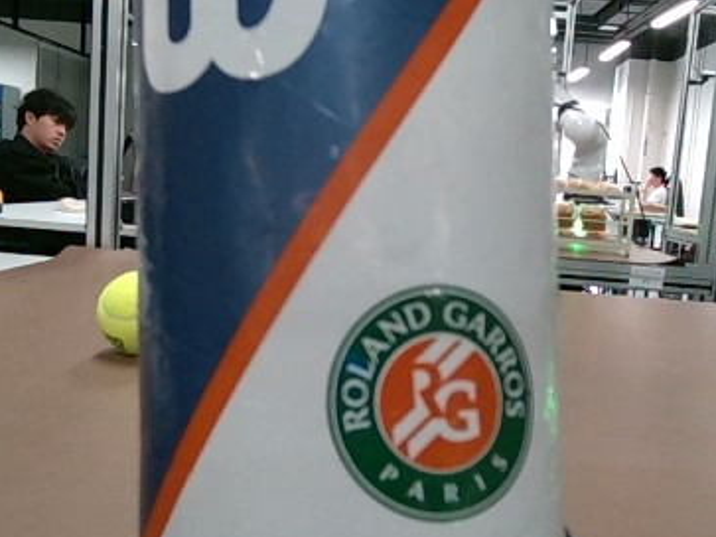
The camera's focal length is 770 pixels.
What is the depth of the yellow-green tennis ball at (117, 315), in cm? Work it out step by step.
True span ≈ 5.9 cm
Edges: (116, 277), (119, 352)
Apparent span = sqrt((119 - 116)^2 + (352 - 277)^2) = 75 px
Distance from the camera = focal length * true span / apparent span = 770 * 5.9 / 75 = 60.6 cm
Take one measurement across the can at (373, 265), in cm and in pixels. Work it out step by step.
True span ≈ 5.8 cm
Edges: (143, 268), (553, 264)
Apparent span = sqrt((553 - 143)^2 + (268 - 264)^2) = 410 px
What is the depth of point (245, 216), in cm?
9.9
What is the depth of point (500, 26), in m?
0.104
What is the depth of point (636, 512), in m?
0.389
